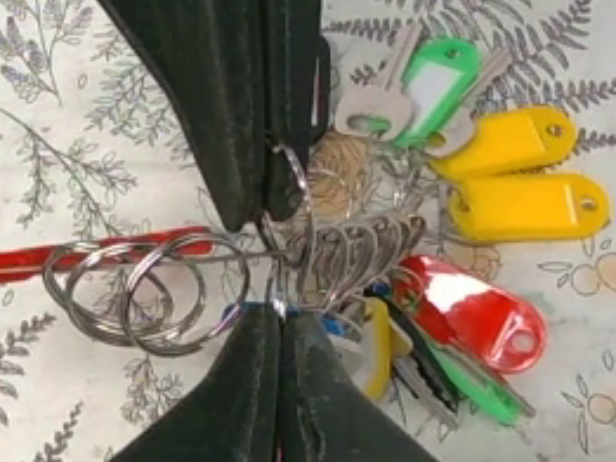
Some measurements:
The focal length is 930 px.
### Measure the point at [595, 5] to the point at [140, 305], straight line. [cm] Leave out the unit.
18.8

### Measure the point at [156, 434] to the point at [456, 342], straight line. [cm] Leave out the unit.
17.3

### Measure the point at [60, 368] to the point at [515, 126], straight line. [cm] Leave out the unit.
15.6

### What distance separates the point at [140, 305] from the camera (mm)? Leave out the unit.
270

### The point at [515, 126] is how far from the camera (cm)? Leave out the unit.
29.0

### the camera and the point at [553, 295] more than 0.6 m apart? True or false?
False.

